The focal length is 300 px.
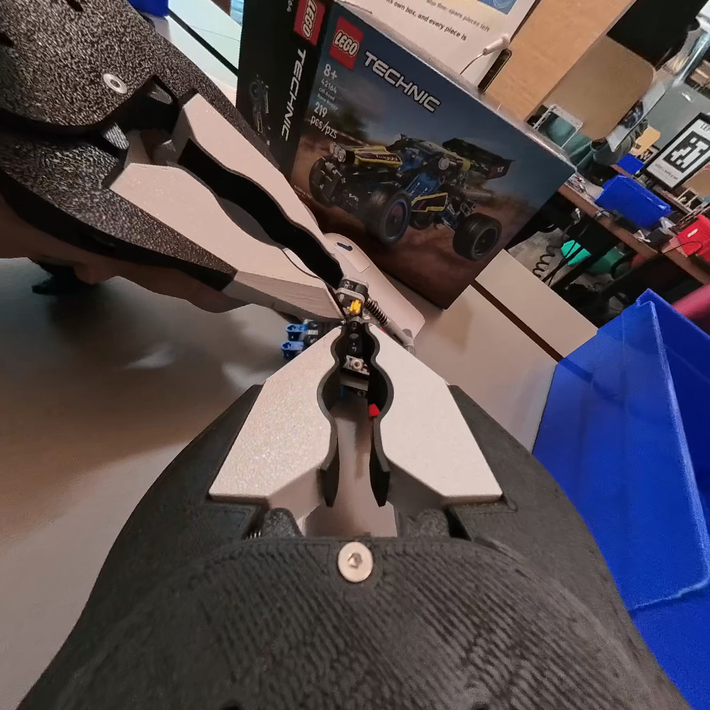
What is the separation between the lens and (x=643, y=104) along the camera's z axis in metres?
1.031

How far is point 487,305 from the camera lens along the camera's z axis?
13.69 inches

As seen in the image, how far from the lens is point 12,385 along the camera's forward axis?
0.128m

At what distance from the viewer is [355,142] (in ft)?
0.767

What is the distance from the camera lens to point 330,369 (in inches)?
3.99

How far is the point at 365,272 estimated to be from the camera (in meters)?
0.263

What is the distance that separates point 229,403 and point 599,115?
164.9cm

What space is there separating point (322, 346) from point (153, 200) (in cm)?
7.2

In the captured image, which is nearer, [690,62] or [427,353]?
[427,353]

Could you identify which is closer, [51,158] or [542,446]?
[51,158]

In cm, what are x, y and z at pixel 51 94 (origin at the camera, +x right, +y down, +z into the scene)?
(-8.0, -6.8, 7.8)

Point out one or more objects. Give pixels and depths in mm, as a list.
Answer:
- assembly (355,303): 150 mm

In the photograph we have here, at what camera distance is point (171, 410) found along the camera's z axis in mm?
149

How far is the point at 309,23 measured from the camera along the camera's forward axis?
202 mm

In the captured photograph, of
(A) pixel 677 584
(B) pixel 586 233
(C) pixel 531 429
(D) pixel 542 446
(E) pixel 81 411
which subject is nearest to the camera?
(A) pixel 677 584

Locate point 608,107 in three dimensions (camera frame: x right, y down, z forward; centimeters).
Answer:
(92.5, -90.4, 108.7)

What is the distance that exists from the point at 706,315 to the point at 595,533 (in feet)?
1.024

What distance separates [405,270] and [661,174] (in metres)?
2.480
